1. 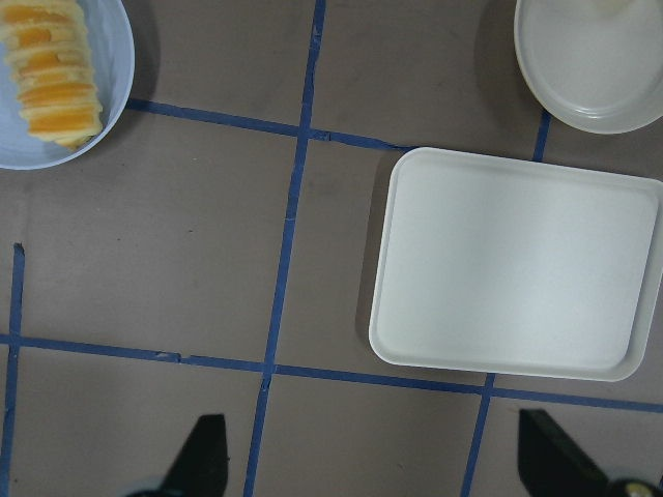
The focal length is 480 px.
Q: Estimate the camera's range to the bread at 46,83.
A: 0.391m
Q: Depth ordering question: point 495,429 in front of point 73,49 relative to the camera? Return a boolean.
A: false
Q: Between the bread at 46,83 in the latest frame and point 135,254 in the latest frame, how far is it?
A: 0.163m
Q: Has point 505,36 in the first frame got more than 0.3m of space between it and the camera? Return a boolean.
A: true
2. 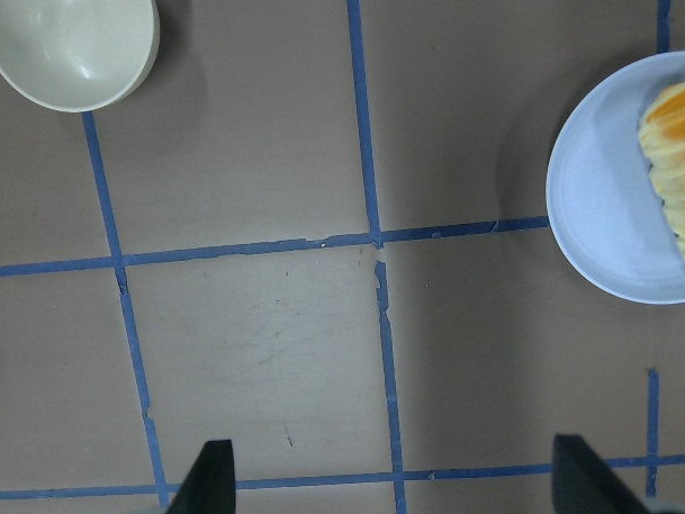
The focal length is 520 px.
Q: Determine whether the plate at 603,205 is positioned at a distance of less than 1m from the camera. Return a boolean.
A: true
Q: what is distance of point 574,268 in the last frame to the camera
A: 0.457m
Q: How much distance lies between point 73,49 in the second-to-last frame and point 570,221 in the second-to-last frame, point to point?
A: 0.492m
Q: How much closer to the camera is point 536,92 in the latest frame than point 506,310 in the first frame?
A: 0.076m
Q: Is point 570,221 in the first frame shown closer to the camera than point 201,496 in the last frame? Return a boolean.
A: false
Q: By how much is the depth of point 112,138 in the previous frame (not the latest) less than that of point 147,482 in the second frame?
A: 0.083m
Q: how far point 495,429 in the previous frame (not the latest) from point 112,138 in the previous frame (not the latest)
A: 0.493m
